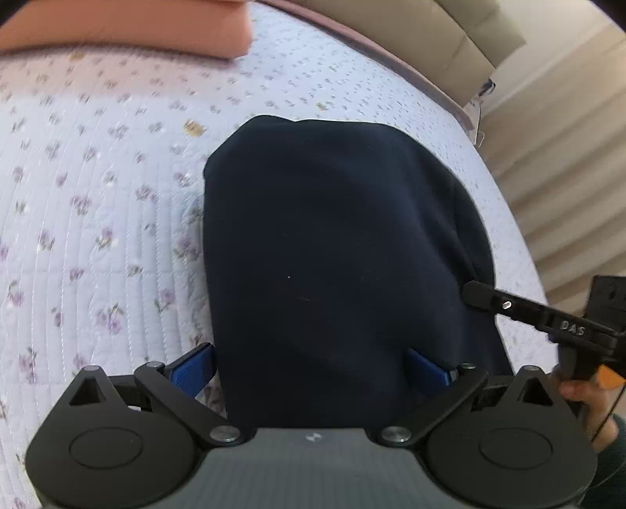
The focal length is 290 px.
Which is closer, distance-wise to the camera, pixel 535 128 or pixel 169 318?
pixel 169 318

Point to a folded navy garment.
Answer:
(336, 250)

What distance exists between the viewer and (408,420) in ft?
0.210

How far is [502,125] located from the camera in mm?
1341

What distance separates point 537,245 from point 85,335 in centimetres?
175.4

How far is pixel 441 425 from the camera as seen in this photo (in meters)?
0.060

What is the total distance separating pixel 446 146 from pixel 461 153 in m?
0.136

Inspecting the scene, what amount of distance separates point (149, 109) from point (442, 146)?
0.737 metres

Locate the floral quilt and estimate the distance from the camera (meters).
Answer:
(98,234), 0.148 meters

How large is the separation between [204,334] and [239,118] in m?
0.221

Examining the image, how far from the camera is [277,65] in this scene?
0.371 m

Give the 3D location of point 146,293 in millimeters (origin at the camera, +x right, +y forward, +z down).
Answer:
(-101, 156, 10)

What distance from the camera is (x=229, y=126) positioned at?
250 mm

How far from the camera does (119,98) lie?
187 mm

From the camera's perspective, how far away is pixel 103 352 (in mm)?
128

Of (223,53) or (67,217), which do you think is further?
(223,53)

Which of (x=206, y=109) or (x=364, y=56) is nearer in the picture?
(x=206, y=109)

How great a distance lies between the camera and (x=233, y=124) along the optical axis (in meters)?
0.255

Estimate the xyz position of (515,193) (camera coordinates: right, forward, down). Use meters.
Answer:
(1.136, 1.331, -0.479)
